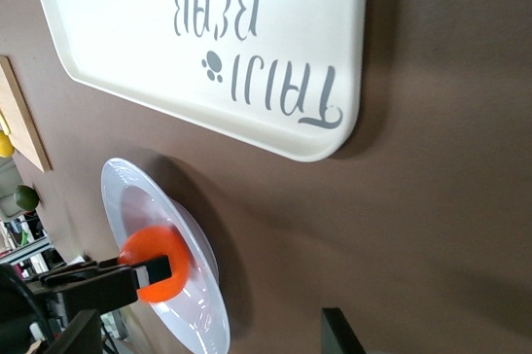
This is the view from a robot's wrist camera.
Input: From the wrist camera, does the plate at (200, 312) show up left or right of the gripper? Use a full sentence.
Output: To bring the tool in line with the plate at (200, 312), nudge it left.
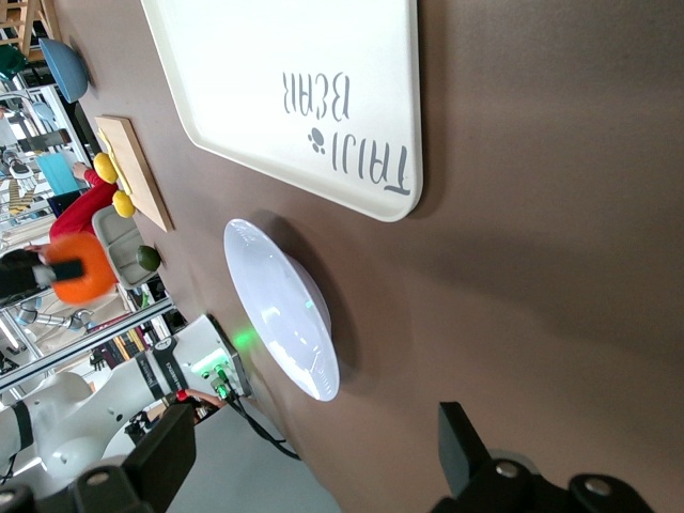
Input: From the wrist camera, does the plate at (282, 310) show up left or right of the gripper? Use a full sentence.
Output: To bring the tool in line with the plate at (282, 310), nudge it left.
